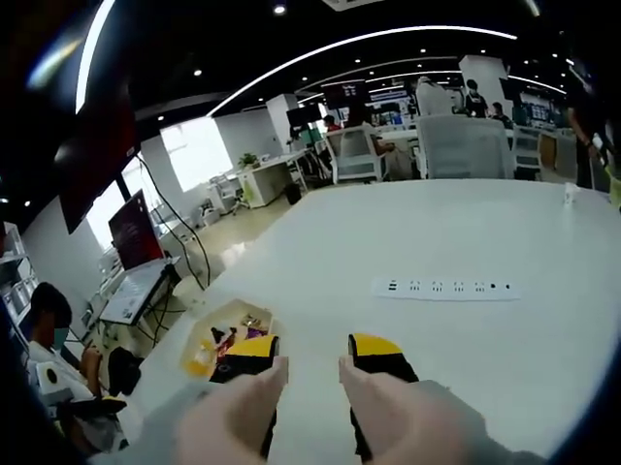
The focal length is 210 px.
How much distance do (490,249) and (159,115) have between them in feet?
16.548

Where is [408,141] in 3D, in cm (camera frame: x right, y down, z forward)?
(113.4, -116.8, 206.0)

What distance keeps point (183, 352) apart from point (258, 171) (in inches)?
146.38

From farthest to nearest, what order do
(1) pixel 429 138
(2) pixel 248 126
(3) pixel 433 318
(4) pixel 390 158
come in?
(2) pixel 248 126
(4) pixel 390 158
(1) pixel 429 138
(3) pixel 433 318

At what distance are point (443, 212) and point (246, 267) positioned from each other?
23.25 inches

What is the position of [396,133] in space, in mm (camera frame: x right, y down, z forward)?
(1222, -1581, 2572)

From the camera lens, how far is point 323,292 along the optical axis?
0.399 metres

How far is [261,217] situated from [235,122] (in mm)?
3608

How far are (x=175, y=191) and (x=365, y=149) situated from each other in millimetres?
4086

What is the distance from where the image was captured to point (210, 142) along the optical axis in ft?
14.363

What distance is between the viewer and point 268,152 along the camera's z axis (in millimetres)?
5963

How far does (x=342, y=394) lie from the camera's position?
0.212 metres

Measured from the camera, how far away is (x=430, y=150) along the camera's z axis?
709 millimetres

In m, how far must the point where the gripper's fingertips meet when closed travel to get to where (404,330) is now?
0.206

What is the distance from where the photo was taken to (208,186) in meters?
4.206

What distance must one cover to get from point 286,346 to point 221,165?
17.958ft

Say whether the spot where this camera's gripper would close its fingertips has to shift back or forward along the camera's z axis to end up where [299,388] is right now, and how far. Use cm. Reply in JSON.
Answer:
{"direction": "forward", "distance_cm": 10.7}

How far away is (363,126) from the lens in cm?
160.3

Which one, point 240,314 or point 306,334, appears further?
point 240,314

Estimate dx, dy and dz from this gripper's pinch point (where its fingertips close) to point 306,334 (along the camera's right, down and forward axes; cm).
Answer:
(-2.4, 10.6, 19.2)

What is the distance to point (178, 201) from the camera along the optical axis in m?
3.810

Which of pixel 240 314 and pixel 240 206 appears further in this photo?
pixel 240 206

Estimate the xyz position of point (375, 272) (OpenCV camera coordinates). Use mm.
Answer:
(126, 67, 398)

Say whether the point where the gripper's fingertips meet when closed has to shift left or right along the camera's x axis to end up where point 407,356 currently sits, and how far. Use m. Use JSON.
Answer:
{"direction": "right", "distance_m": 0.118}

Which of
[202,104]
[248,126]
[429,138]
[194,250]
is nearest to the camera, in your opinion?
[429,138]

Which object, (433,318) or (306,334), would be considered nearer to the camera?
(433,318)

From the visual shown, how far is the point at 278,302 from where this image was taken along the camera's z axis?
40.9 cm
